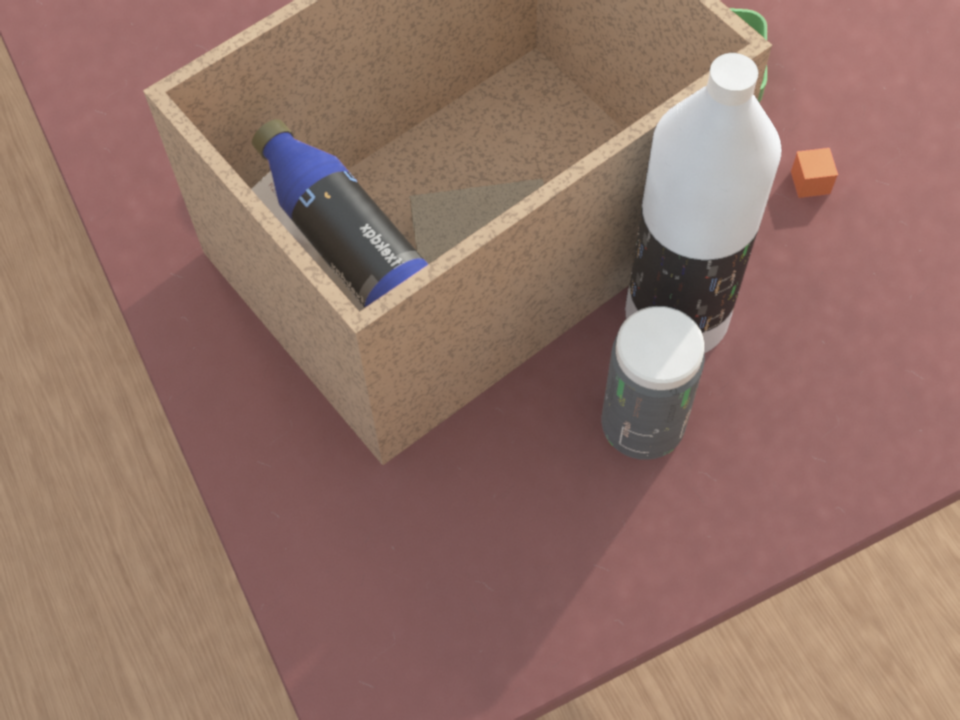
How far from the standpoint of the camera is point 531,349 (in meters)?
1.100

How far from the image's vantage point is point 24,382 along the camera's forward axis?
209.0 cm

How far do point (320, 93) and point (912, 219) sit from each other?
0.524 meters

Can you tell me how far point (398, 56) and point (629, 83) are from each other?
7.94 inches

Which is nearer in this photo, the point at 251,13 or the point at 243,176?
the point at 243,176

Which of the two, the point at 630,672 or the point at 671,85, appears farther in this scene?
the point at 630,672

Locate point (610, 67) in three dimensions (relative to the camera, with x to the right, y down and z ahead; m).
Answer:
(0.114, -0.256, 1.167)

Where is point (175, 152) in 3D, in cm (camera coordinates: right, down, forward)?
(-23.0, -15.6, 100.6)

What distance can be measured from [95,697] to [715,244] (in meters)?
1.275

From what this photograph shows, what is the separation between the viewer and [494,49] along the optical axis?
121.5 cm

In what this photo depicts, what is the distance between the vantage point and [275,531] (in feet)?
3.422

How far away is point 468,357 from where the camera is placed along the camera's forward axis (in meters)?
1.025

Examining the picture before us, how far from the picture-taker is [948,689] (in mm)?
1847

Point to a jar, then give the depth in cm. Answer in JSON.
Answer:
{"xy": [652, 382], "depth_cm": 94.7}

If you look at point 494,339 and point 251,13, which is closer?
point 494,339

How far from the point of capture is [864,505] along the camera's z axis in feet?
3.431

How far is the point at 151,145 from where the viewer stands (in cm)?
121.8

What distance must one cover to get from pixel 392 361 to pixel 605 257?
0.219m
